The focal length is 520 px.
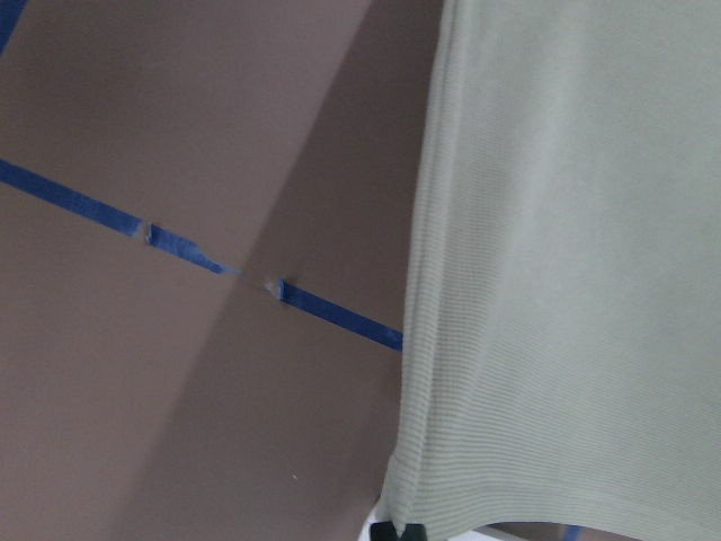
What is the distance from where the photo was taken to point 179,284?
264 millimetres

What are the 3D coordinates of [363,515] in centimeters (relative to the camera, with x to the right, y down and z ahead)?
(0.2, 13.4, 28.9)

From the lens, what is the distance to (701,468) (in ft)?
0.975

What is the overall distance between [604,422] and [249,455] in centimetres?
19.3

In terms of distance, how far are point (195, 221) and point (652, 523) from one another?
0.298m

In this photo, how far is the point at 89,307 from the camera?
255 mm

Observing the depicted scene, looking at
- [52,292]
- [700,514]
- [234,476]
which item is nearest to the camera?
[52,292]

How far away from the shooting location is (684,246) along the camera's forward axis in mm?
294

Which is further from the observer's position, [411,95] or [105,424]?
[411,95]

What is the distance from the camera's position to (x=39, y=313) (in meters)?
0.251

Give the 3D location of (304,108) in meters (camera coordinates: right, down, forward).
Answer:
(-0.029, -0.087, 0.276)

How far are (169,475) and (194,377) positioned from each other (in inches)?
2.05

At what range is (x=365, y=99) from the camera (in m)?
0.281

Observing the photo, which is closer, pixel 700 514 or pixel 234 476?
pixel 234 476

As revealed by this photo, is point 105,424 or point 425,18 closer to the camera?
point 105,424

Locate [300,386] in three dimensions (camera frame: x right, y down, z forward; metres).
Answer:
(-0.032, 0.060, 0.278)

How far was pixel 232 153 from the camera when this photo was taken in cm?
27.0

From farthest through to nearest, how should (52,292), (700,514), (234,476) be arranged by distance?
(700,514) > (234,476) > (52,292)

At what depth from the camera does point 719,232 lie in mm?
296

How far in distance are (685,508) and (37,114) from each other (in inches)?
15.76

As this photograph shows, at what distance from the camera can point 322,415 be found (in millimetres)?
282

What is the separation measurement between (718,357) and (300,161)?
26.2 cm

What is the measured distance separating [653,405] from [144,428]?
27.6cm
